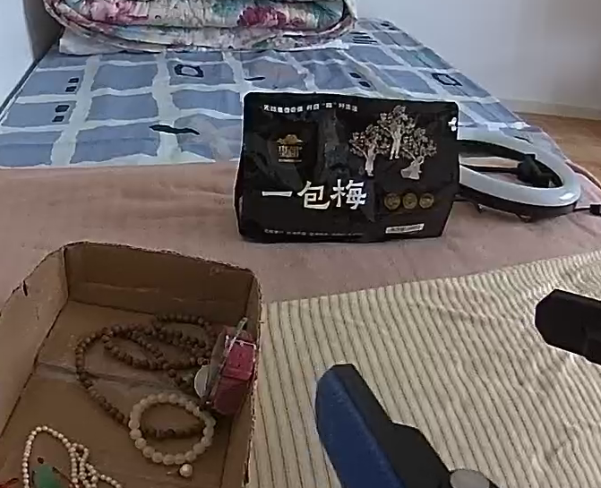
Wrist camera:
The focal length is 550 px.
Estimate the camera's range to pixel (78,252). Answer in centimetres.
Approximately 41.8 cm.
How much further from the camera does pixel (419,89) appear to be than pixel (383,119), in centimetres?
by 57.7 cm
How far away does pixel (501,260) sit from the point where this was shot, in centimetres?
I'd say 59.5 cm.
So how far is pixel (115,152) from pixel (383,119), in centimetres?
Approximately 38.3 cm.
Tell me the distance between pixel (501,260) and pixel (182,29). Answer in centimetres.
Just about 88.9 cm.
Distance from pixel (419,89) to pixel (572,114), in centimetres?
Best guess: 138.1 cm.
